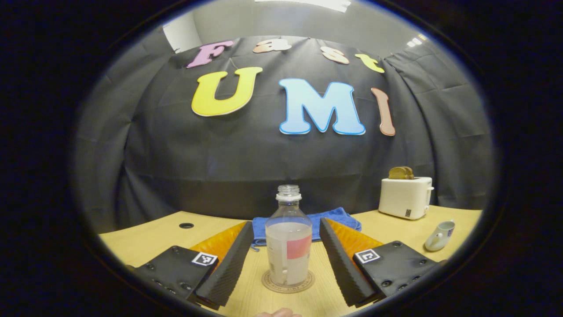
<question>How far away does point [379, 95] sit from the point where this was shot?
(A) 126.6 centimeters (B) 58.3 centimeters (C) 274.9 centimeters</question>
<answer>B</answer>
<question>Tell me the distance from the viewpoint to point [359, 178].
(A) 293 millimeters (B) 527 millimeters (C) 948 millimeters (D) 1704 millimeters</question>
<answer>B</answer>
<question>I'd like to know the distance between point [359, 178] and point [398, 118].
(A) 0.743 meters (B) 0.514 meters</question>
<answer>B</answer>
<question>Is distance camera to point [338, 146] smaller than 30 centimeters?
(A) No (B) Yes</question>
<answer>A</answer>
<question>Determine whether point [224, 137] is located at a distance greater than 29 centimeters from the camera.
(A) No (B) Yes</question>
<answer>B</answer>
